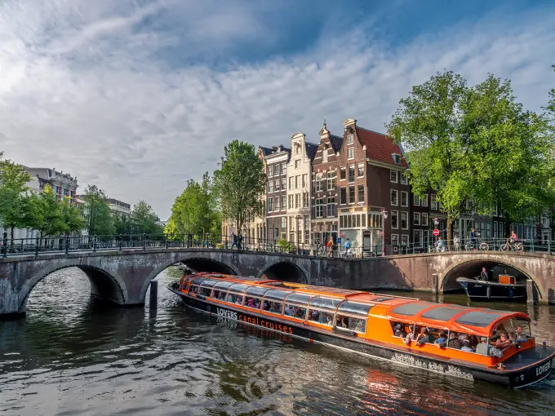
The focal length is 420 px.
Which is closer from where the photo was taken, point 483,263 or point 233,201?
point 483,263

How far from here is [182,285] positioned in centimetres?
3020

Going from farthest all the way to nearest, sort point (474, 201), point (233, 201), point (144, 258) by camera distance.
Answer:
point (233, 201), point (474, 201), point (144, 258)

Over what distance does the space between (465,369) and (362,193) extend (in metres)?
33.4

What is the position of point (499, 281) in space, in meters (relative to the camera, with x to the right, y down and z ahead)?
(17.85, 5.95, 33.78)

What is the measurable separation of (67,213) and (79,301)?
3410 centimetres

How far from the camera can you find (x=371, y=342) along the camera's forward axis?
662 inches

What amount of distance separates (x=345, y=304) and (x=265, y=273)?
23.8m

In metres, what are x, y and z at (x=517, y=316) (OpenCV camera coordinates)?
(8.52, 3.87, 14.91)

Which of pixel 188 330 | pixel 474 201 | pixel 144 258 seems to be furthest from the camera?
pixel 474 201

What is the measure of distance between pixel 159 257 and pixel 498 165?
95.0 feet

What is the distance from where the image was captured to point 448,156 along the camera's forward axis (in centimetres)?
3894

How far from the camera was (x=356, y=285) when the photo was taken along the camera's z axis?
40656 mm

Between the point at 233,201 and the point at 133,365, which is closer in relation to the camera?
the point at 133,365

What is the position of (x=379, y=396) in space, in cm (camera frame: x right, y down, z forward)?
(320, 588, 1311)

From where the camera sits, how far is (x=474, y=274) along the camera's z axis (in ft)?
130

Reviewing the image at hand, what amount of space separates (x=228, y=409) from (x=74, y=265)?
1753 cm

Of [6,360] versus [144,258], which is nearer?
[6,360]

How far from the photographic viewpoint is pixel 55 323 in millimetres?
22969

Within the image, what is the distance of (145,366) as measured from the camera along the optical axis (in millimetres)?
15797

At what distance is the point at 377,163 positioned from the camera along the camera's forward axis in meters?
47.1

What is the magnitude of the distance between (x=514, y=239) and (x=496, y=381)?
71.3 ft

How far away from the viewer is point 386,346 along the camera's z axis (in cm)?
1631
